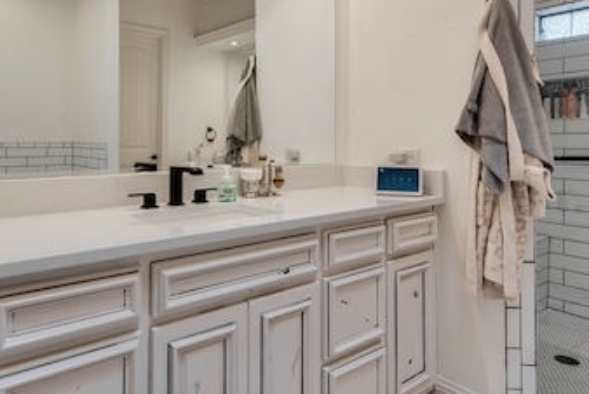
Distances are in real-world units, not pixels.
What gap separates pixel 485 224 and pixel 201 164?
1.11 meters

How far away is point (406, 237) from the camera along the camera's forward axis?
5.77 ft

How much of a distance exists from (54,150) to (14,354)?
78cm

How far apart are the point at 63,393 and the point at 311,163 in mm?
1520

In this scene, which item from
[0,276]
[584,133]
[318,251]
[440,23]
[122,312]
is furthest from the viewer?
[584,133]

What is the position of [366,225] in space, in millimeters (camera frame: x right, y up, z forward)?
(244, -89, 1589)

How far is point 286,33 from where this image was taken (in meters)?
2.15

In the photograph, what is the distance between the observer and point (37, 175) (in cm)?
140

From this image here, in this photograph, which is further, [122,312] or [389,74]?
[389,74]

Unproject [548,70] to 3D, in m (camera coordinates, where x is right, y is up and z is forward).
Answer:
(1.57, 0.81, 2.83)

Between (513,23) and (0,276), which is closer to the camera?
(0,276)

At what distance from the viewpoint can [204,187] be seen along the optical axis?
1.78m

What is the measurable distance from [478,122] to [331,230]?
0.68 meters

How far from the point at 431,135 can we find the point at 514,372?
96 centimetres

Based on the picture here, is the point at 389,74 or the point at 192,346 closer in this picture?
the point at 192,346

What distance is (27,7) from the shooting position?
4.57ft

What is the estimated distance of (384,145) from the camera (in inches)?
82.3

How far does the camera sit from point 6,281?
859 millimetres

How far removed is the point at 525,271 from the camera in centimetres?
181

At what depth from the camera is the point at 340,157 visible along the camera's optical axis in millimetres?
2282

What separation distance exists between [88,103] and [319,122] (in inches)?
44.6

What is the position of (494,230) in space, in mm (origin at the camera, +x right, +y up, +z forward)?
(710, -110, 1688)

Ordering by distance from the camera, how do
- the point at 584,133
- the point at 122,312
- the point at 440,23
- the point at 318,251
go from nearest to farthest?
the point at 122,312 → the point at 318,251 → the point at 440,23 → the point at 584,133
